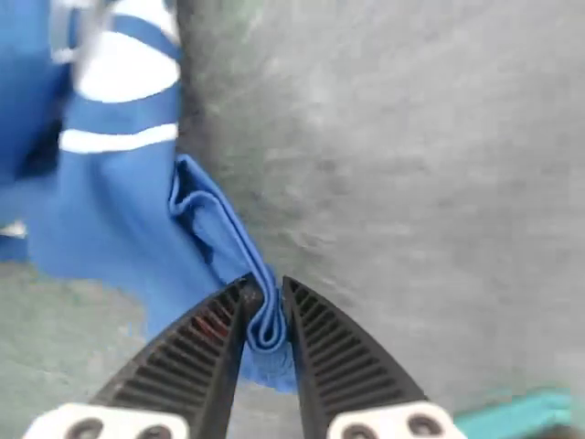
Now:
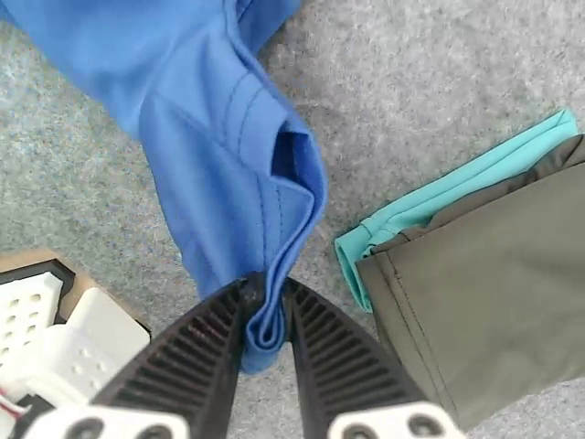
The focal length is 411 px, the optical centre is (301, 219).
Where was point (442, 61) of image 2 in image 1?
[449, 339]
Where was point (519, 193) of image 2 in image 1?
out of view
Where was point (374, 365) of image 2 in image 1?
on the gripper
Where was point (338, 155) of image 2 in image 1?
hidden
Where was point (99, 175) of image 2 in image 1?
hidden
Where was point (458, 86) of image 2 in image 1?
[463, 359]
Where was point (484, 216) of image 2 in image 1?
out of view
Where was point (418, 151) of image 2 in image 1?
hidden
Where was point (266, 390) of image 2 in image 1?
out of view
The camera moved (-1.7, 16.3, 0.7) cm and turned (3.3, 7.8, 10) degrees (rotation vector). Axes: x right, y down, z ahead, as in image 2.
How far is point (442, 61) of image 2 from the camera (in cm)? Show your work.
In image 1: (449, 339)
Lens distortion: small
Without the rotation = (449, 339) rotated by (-3.3, -7.8, -10) degrees = (410, 337)
Shift in y = 337 - 61 = 276 px
Pixels from centre = 337 - 219 = 118 px
Depth = (focal length * move down - pixels from centre * move ahead) / shift = (411 * 16.3 - 118 * 0.7) / 276 = (6699.3 - 82.6) / 276 = 6616.7 / 276 = 24.0 cm
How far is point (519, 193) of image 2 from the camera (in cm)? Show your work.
In image 1: out of view, so can't triangulate
Depth ≈ 23.9 cm
